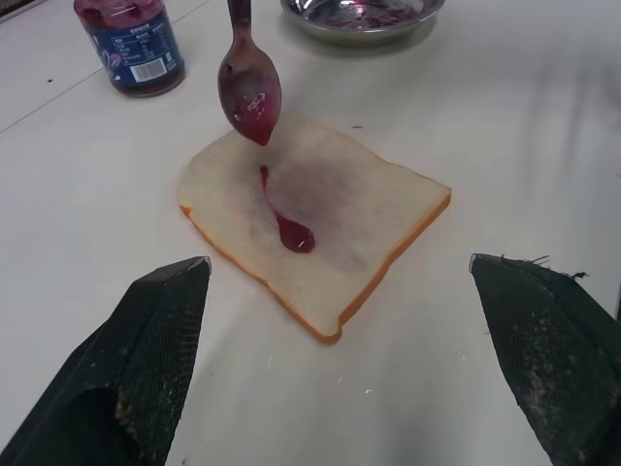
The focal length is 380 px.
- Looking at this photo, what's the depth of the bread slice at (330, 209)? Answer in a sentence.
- It's about 20.9 cm away.
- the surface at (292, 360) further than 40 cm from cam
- no
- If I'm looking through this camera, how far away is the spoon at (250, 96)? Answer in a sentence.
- I'd say 17.1 cm.
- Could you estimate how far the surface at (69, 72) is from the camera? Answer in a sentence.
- I'd estimate 32.3 cm.
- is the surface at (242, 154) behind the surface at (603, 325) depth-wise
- yes
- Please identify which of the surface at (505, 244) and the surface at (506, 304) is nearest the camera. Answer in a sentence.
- The closer one is the surface at (506, 304).
